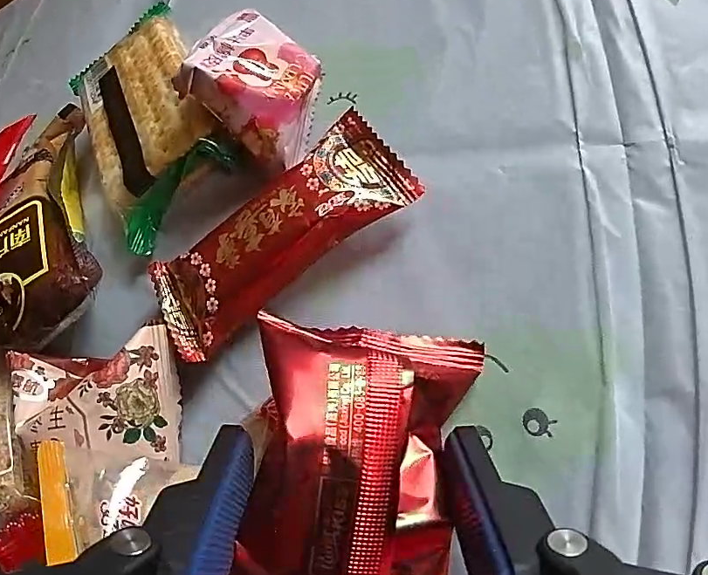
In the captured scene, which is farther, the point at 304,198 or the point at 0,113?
the point at 0,113

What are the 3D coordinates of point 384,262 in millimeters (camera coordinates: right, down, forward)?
(8, -7, 146)

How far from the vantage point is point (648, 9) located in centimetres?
13.9

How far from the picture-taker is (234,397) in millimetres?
149

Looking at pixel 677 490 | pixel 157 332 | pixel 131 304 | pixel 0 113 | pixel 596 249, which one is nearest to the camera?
pixel 677 490

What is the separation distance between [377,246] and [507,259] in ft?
0.118

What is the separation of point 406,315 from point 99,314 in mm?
113

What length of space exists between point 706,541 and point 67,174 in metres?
0.256

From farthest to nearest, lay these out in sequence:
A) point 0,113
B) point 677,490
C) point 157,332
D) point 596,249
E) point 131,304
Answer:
point 0,113 > point 131,304 > point 157,332 > point 596,249 > point 677,490

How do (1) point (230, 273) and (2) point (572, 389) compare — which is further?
(1) point (230, 273)

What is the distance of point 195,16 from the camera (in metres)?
0.216

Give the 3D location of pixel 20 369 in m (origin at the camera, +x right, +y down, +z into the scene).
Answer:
(-0.106, 0.026, 0.147)

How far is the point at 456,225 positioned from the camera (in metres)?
0.142

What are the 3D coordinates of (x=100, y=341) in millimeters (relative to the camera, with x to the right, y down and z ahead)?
(-89, 19, 175)

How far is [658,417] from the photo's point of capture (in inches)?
4.29

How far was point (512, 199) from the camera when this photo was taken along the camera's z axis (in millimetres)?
138

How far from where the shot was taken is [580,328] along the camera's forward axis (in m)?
0.122

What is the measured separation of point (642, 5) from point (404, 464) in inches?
6.21

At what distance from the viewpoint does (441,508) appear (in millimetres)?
101

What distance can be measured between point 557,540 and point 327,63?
6.37 inches

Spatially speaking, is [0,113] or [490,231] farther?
[0,113]

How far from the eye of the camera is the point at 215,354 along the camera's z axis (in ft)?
0.511
